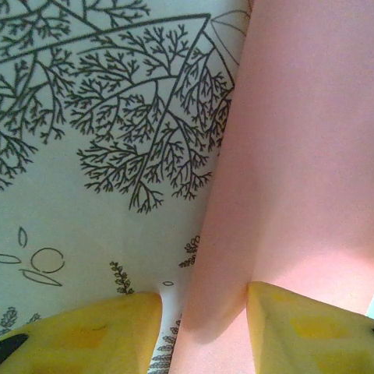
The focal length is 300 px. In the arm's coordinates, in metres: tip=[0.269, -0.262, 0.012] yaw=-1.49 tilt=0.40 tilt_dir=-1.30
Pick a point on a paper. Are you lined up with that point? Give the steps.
Paper: pixel (314, 156)
Going straight down, the gripper lands at: (198, 298)
Error right in the image ≈ 0.036 m
Error up in the image ≈ 0.041 m
Image right, in the arm's axes = (cos(yaw), sin(yaw)) = (cos(-1.49), sin(-1.49)) = (0.081, -0.997)
Image up, in the arm's axes = (-sin(yaw), cos(yaw)) = (0.997, 0.081)
Move = error right * image right + error up * image up = 0.036 * (0.081, -0.997) + 0.041 * (0.997, 0.081) = (0.044, -0.033) m
Goal = tip + move = (0.269, -0.262) + (0.044, -0.033) = (0.313, -0.295) m
Distance to move = sqrt(0.044^2 + (-0.033)^2) = 0.055 m
Lined up (within 0.02 m)? 0.055 >= 0.02, so no
